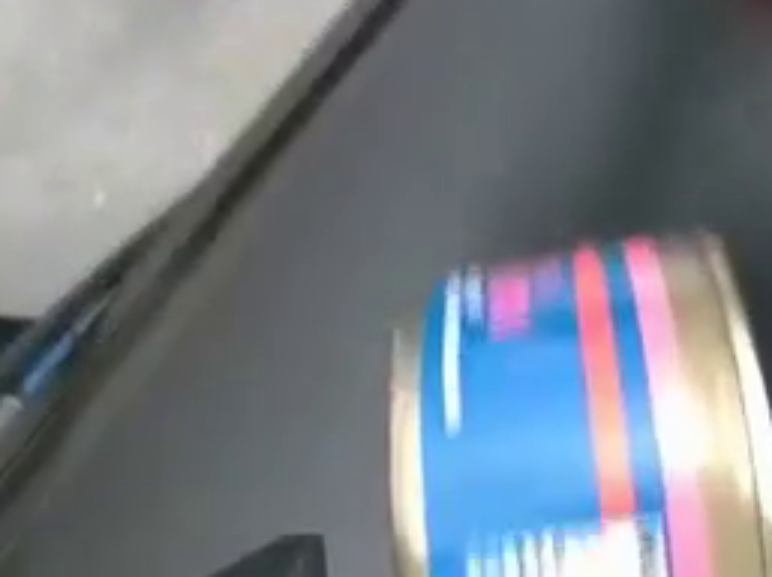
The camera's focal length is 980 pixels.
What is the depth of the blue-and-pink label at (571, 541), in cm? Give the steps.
Physical size ~ 3.1 cm
Edge pixels: (430, 556), (705, 528)
Apparent size = sqrt((705 - 430)**2 + (556 - 528)**2) = 276 px
Distance from the camera = focal length * physical size / apparent size = 980 * 3.1 / 276 = 11.0 cm
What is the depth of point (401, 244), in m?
0.21
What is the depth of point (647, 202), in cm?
21.7
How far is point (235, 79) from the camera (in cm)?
122.8
